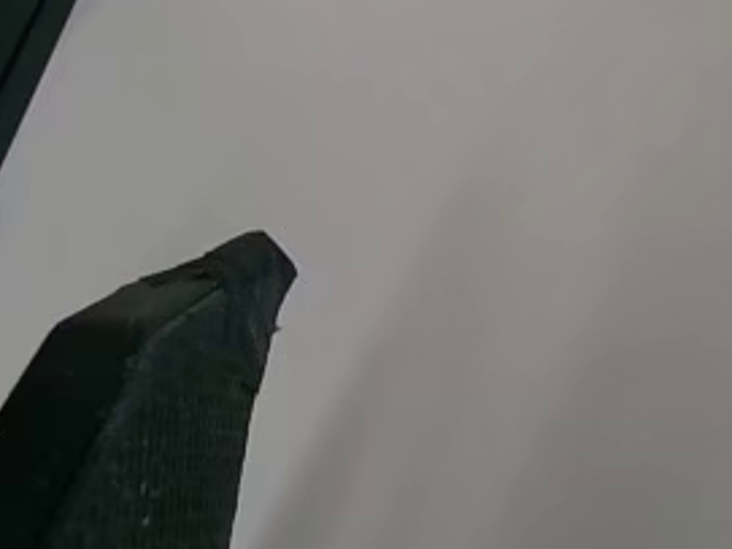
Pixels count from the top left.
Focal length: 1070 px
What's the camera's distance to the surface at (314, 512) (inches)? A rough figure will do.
7 inches
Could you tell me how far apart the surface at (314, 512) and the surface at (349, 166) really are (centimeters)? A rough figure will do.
7 centimeters
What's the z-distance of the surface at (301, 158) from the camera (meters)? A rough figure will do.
0.22 meters
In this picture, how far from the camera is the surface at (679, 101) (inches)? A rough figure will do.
8 inches
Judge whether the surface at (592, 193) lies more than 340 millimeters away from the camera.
no
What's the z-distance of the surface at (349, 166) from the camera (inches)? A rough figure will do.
9 inches
